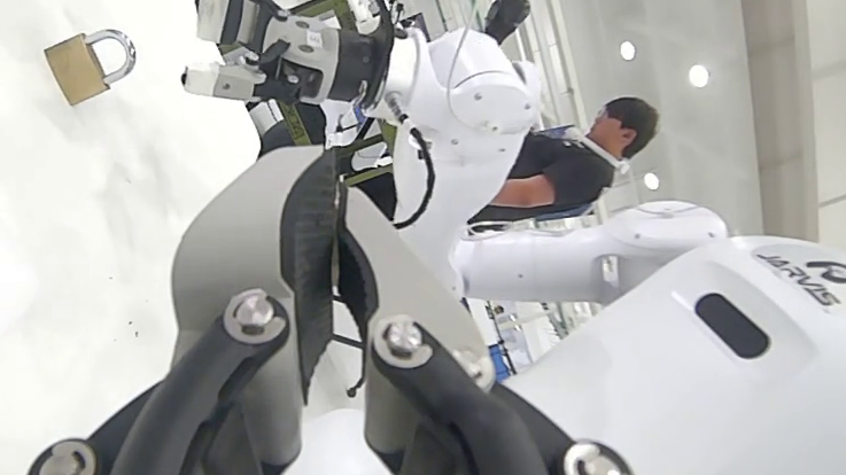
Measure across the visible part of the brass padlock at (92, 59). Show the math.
Physical size ~ 4.1 cm
Edges: (82, 35), (106, 88)
Apparent size = sqrt((106 - 82)**2 + (88 - 35)**2) = 58 px
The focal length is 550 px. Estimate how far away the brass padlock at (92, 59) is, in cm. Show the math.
Distance = focal length * physical size / apparent size = 550 * 4.1 / 58 = 38.9 cm
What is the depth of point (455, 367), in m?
0.084
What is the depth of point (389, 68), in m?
0.423
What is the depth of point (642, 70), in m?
5.206
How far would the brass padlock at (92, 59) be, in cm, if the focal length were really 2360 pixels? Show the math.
Distance = focal length * physical size / apparent size = 2360 * 4.1 / 58 = 166.8 cm
